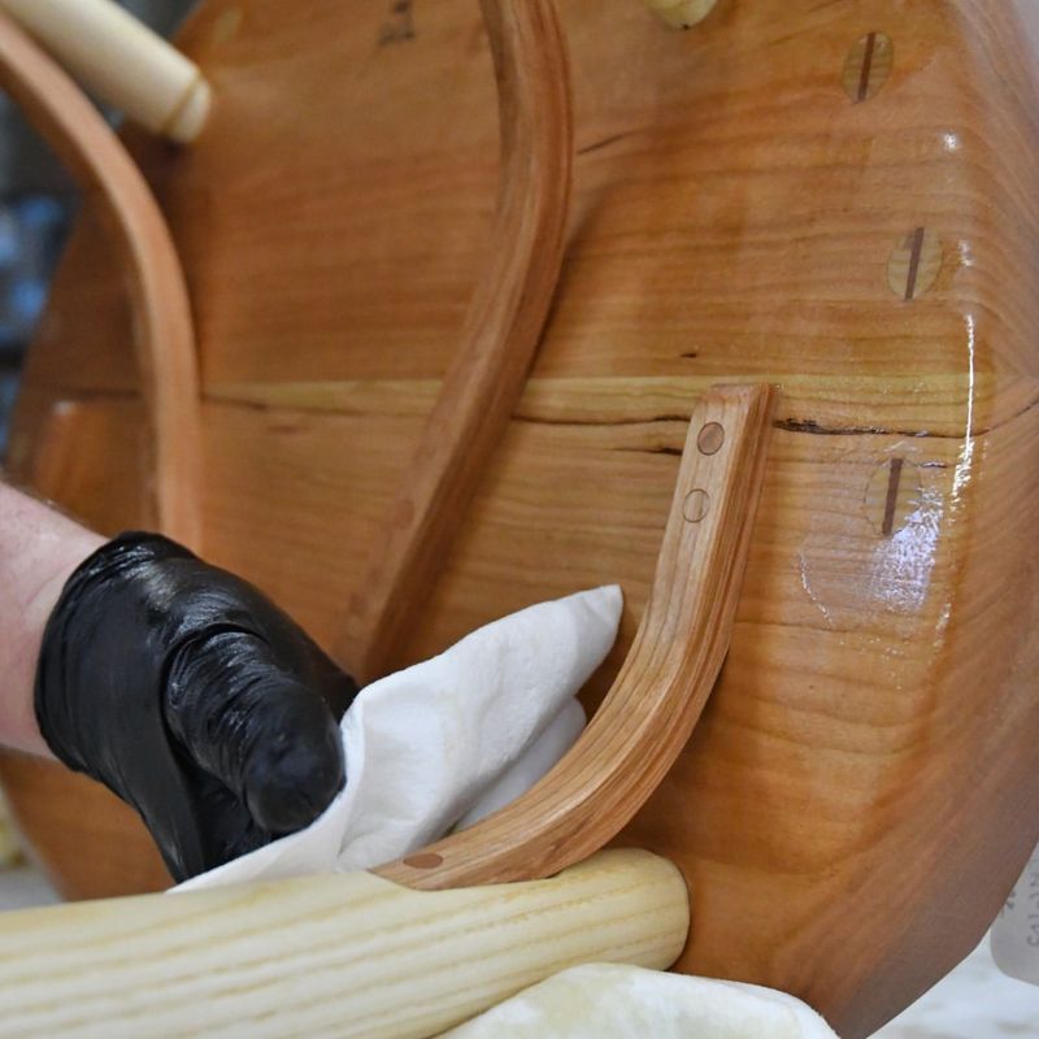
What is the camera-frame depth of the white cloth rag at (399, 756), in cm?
46.2
